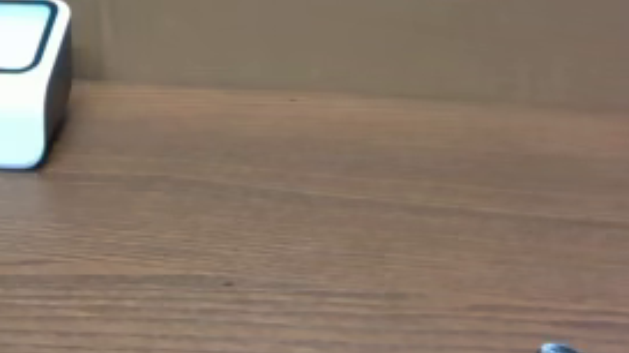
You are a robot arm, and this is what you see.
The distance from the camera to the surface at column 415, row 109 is 24.7 inches.
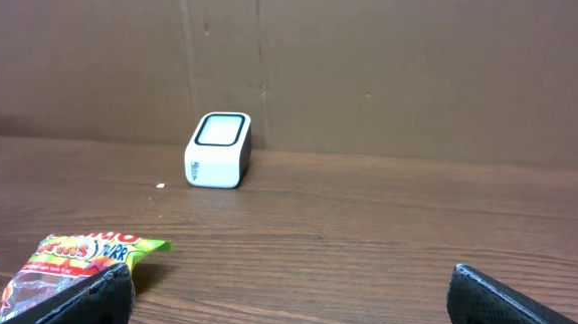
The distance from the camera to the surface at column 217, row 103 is 25.4 inches.
